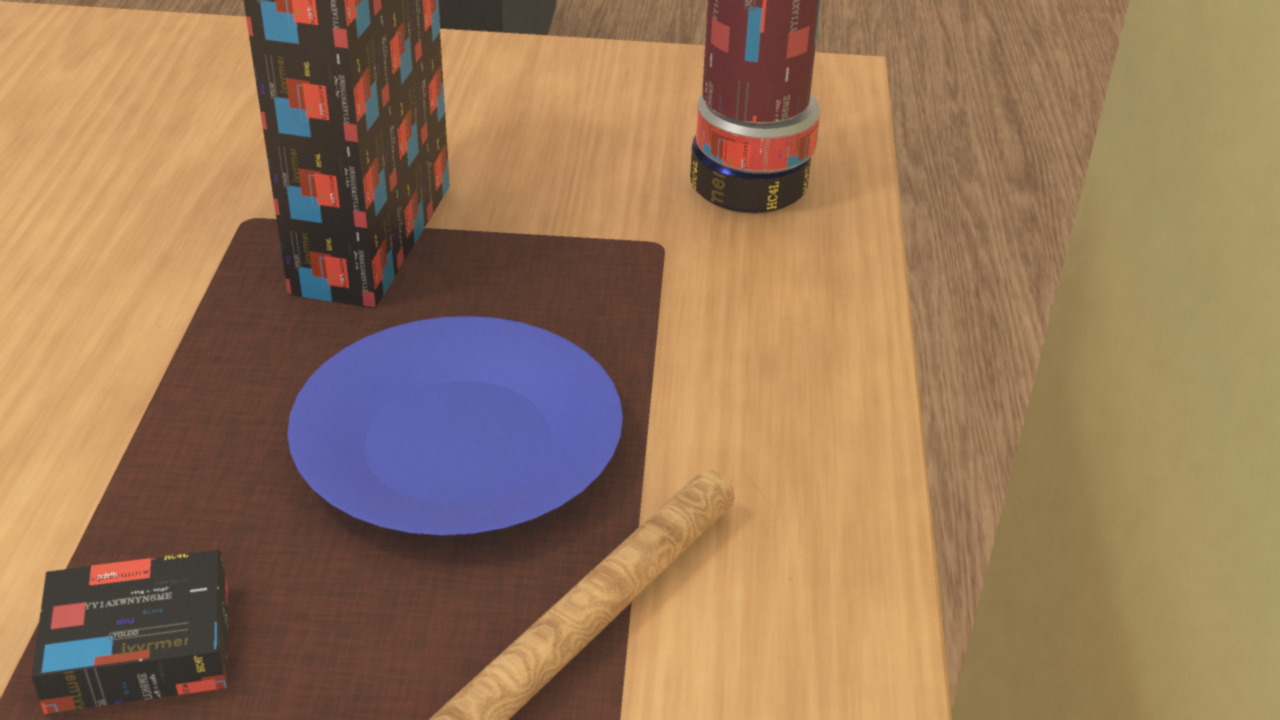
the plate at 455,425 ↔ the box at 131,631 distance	22.3 centimetres
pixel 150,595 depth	71.1 centimetres
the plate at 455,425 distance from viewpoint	85.0 centimetres
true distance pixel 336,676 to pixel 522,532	12.9 centimetres
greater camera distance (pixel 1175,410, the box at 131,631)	pixel 1175,410
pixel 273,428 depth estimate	85.0 centimetres
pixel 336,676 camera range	71.2 centimetres
